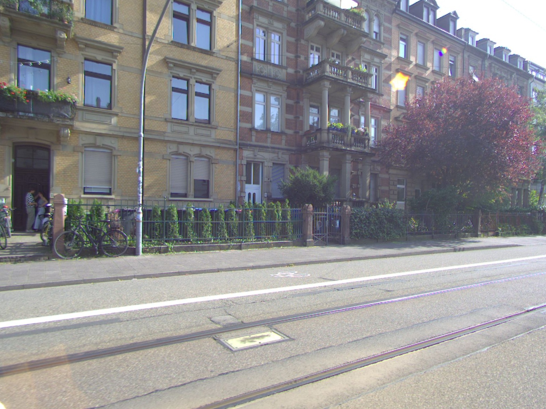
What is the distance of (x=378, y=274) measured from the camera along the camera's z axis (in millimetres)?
7863

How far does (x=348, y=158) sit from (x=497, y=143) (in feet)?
24.0

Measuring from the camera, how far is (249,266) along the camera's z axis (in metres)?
8.96

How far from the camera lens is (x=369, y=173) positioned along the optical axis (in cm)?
2473

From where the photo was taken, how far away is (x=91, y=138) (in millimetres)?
14426

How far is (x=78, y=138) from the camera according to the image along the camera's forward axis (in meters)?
14.2

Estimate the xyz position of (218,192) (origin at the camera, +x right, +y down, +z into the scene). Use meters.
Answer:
(-2.83, -0.59, 17.73)

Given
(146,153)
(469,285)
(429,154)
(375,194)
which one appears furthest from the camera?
(375,194)

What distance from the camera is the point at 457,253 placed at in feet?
40.9

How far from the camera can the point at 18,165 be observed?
1674cm

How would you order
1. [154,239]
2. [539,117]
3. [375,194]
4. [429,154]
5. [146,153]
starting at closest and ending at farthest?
[154,239] < [146,153] < [429,154] < [375,194] < [539,117]

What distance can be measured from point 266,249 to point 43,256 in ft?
20.8

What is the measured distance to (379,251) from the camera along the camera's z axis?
12.0 meters

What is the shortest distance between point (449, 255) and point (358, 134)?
10.7 meters

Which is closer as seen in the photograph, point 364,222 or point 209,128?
point 364,222

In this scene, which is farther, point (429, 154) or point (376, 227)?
point (429, 154)

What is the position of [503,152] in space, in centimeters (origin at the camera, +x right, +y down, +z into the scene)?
(1109, -243, 1717)

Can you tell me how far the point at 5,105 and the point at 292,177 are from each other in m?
11.8

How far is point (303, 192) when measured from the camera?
54.4ft

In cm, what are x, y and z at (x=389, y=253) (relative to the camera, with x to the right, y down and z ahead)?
(407, 165, 1224)

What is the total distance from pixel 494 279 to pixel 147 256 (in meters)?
8.25

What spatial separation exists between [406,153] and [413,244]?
268 inches

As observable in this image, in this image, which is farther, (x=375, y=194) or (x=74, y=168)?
(x=375, y=194)
